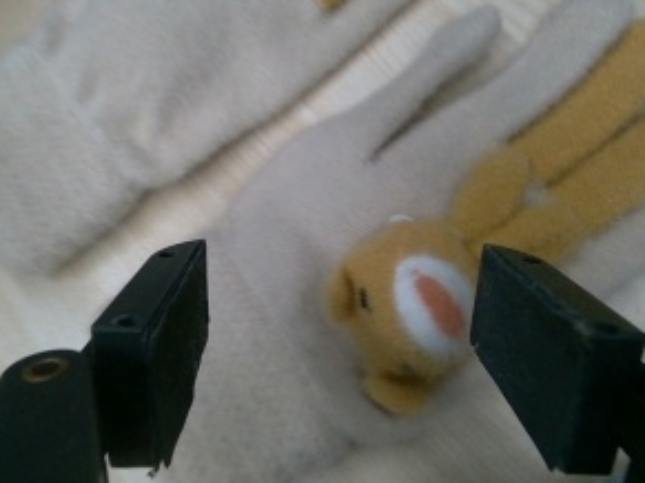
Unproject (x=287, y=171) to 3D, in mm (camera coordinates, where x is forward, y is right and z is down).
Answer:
(154, -12, -22)

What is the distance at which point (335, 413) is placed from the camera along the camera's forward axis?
5.16 inches

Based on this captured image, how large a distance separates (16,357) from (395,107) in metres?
0.152

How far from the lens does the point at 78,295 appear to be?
6.35 inches

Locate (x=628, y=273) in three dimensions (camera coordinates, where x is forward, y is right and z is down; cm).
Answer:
(14.2, 8.7, 0.9)

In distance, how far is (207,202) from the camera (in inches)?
6.43

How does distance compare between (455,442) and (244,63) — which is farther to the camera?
(244,63)

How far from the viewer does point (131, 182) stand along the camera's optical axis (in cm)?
15.5

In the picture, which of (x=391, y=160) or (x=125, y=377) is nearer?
(x=125, y=377)

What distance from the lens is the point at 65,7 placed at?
166 mm

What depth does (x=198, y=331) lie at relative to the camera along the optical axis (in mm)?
93

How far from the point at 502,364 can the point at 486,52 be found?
11.5cm

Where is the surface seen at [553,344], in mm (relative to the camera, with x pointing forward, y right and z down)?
(75, 35, 16)

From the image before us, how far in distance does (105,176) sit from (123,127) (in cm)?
1.8

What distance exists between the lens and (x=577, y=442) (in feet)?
0.232

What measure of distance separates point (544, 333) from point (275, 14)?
0.137 metres

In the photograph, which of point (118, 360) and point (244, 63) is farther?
point (244, 63)

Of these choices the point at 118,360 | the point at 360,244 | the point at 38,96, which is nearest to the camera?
the point at 118,360

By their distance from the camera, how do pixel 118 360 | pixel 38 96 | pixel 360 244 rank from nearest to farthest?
pixel 118 360
pixel 360 244
pixel 38 96

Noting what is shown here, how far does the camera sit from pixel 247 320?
0.456 ft

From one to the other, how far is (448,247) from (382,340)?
0.029 m

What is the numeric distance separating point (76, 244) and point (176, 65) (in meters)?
0.068

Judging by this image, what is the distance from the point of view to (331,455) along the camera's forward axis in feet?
0.428
